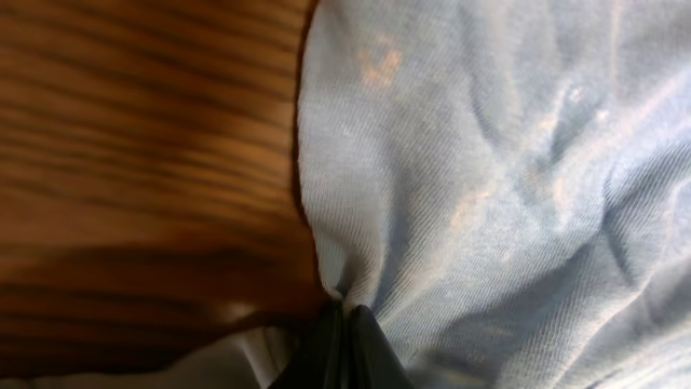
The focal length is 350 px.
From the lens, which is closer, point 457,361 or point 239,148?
point 239,148

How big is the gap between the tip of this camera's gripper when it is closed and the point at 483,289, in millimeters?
42

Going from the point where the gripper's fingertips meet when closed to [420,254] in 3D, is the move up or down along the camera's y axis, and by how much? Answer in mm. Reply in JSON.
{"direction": "up", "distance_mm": 18}

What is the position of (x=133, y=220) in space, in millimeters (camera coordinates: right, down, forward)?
(-48, 6, 79)

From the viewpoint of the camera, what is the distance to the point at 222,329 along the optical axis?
0.299 feet

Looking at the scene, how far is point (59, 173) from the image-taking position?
0.07 m

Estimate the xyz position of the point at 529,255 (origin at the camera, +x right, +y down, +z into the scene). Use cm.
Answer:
(5.3, 1.7, 10.2)

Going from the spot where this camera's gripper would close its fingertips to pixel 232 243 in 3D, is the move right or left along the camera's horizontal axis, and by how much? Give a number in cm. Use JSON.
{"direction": "left", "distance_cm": 2.6}

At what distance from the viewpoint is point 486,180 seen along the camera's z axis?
91 millimetres

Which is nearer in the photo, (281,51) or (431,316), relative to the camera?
(281,51)

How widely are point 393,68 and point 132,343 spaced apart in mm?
92

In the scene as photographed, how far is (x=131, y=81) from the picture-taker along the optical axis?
0.07 metres

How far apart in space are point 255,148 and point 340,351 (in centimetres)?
4.9

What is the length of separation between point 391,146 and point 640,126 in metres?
0.07

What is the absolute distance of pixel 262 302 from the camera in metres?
0.09

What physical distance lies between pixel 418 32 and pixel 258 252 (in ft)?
0.21

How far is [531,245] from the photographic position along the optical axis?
0.331 ft

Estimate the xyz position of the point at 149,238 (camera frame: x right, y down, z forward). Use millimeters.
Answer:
(-46, 10, 80)

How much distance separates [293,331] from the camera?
9.6 centimetres

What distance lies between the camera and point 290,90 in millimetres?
78

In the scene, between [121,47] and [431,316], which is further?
[431,316]

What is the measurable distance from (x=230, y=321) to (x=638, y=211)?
118 millimetres

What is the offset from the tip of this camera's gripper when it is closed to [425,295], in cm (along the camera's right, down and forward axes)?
(2.3, -0.6, 0.4)

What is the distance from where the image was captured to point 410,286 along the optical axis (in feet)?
0.31

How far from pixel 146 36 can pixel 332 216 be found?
54 millimetres
